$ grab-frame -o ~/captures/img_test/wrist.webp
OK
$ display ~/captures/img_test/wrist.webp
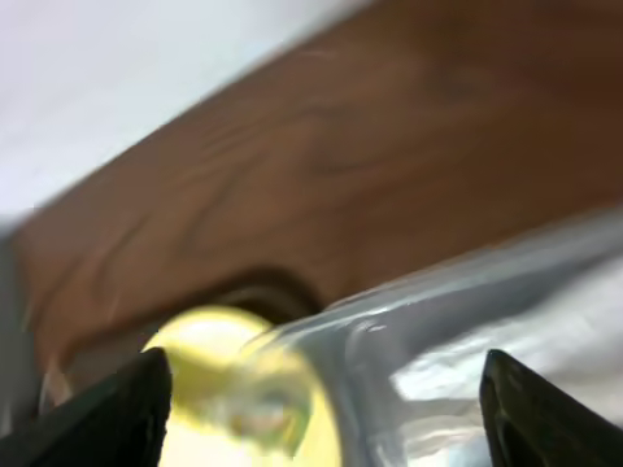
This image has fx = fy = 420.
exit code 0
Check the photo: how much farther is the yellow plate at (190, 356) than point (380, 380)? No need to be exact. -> About 66 millimetres.
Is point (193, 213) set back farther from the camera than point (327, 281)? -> Yep.
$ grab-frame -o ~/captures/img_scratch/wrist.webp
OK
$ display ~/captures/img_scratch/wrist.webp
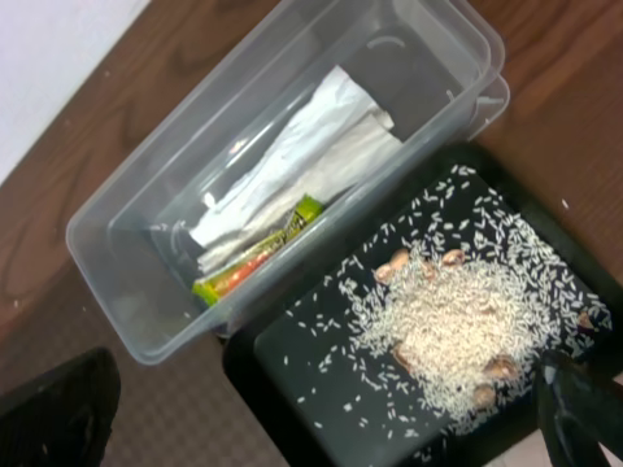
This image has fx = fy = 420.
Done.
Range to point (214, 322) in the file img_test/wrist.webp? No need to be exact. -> About 320 millimetres.
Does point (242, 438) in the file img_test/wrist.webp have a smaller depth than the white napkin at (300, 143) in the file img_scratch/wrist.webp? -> Yep.
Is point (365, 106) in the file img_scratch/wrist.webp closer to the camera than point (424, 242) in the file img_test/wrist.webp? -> Nope.
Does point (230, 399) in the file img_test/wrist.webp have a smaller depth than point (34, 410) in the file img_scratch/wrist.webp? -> Nope.
